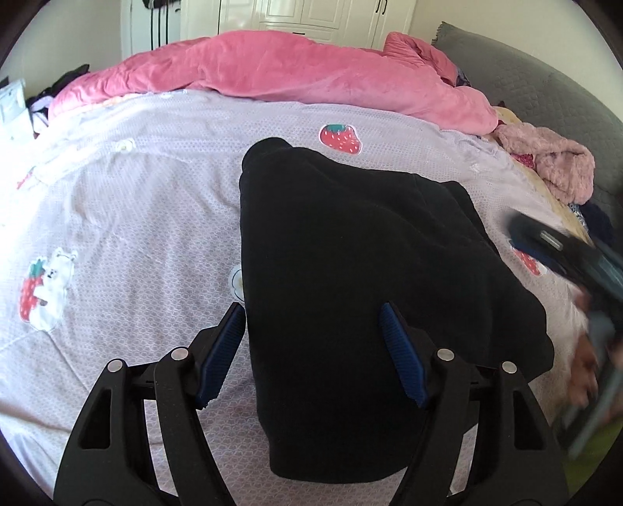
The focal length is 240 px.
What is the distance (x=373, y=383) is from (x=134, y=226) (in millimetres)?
221

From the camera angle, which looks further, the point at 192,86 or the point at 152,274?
the point at 192,86

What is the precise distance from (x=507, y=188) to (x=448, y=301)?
1.271 feet

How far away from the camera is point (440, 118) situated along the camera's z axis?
41.2 centimetres

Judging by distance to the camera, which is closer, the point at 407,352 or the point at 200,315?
the point at 407,352

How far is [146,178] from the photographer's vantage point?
0.687ft

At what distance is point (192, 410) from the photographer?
1.98 inches

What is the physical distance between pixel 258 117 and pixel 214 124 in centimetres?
6.8

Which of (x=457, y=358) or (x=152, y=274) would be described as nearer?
(x=457, y=358)

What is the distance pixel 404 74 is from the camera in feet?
1.186

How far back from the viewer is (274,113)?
1.075 feet

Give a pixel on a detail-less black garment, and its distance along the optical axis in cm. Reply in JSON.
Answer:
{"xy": [350, 272], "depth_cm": 12.8}

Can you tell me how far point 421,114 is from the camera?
40.1cm

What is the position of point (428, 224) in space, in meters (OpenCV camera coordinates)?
(0.088, -0.018, 0.165)

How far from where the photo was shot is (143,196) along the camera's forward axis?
19.5 cm

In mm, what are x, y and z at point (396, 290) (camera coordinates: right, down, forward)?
(47, 23, 126)

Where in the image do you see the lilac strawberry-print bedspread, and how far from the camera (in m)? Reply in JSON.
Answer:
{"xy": [136, 217], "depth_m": 0.180}

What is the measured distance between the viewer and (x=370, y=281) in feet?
0.416

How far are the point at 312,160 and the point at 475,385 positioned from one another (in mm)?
188
